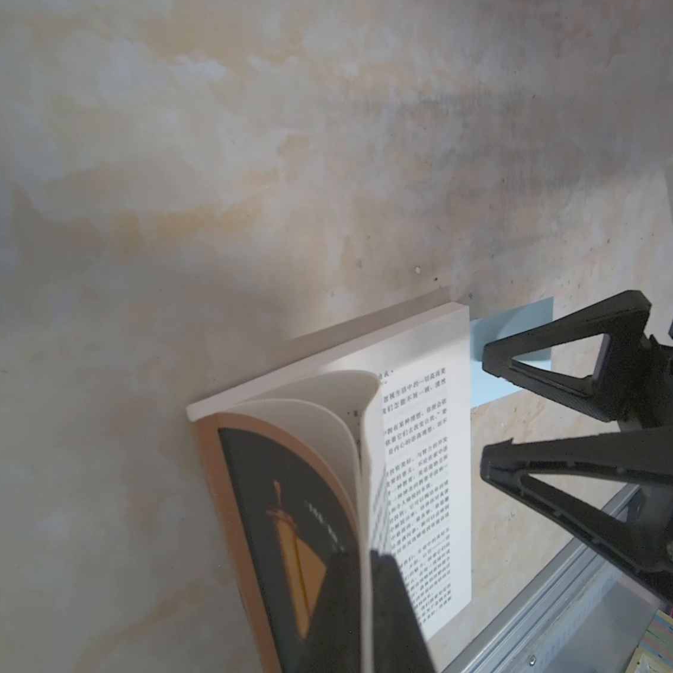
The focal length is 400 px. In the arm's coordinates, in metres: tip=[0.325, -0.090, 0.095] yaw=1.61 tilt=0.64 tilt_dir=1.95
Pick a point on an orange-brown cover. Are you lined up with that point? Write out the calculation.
Orange-brown cover: at (260, 504)
Spot straight below the gripper: (247, 441)
Error right in the picture ≈ 0.001 m
Error up in the picture ≈ -0.021 m
Picture right, in the arm's axes = (cos(yaw), sin(yaw)) = (cos(1.61), sin(1.61)) = (-0.039, 0.999)
Picture up, in the arm's axes = (-sin(yaw), cos(yaw)) = (-0.999, -0.039)
Move = error right × picture right + error up × picture up = 0.001 × (-0.039, 0.999) + (-0.021) × (-0.999, -0.039) = (0.021, 0.002) m
Goal = tip + move = (0.325, -0.090) + (0.021, 0.002) = (0.346, -0.088) m
Distance to move = √(0.021² + 0.002²) = 0.021 m
Lined up (within 0.02 m)? 0.021 ≥ 0.02, so no
